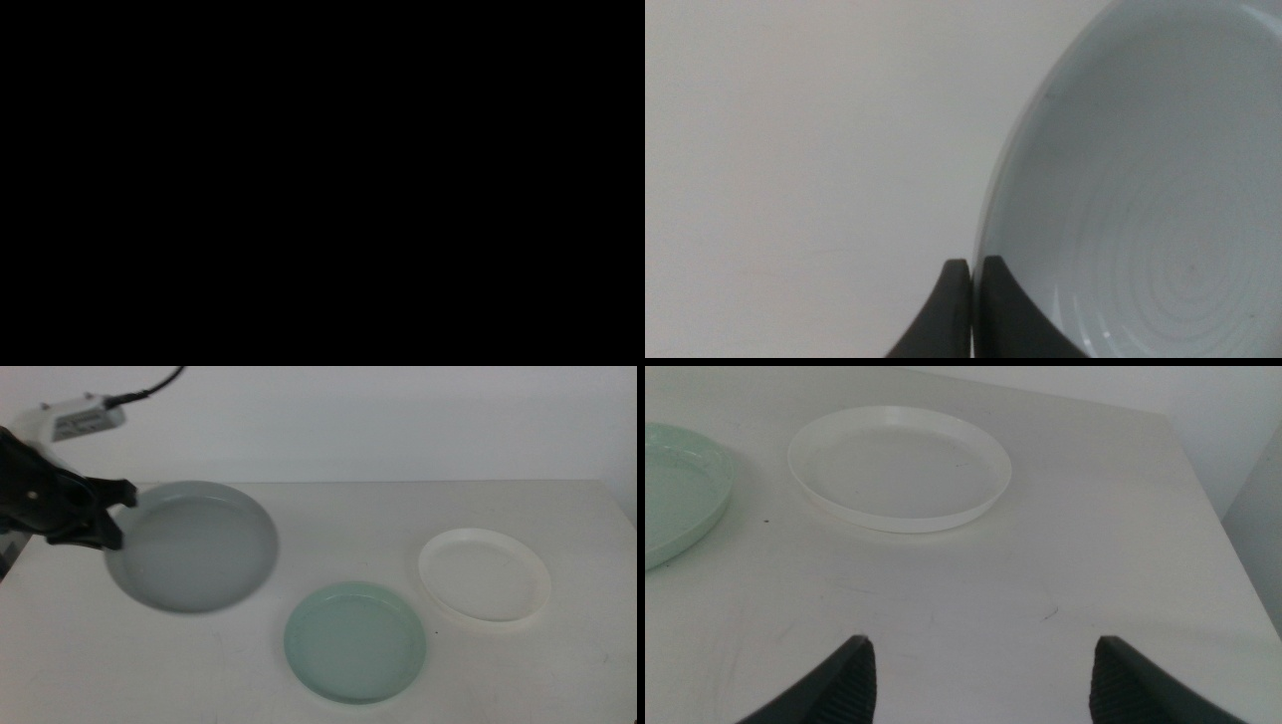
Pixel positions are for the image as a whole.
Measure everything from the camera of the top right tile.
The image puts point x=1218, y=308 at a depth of 15.2 cm.
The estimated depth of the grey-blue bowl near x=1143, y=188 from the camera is 14.0 cm.
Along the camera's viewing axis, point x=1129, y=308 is 14.4 cm out.
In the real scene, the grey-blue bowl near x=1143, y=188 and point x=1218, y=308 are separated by 5.2 cm, point to point.
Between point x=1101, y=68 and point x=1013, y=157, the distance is 8.2 cm.
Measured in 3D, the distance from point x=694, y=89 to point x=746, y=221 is 8.1 cm.
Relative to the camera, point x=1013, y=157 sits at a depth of 20.9 cm.
